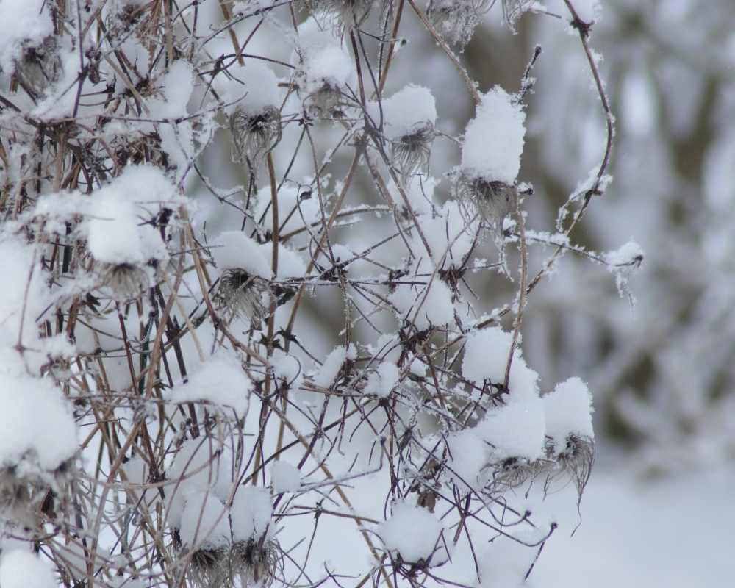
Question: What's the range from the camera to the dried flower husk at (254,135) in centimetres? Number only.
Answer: 56.4

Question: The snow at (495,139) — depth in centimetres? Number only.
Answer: 51.5

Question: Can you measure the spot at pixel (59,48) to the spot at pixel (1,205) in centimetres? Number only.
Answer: 10.6

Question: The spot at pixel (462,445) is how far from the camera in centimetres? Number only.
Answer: 54.4

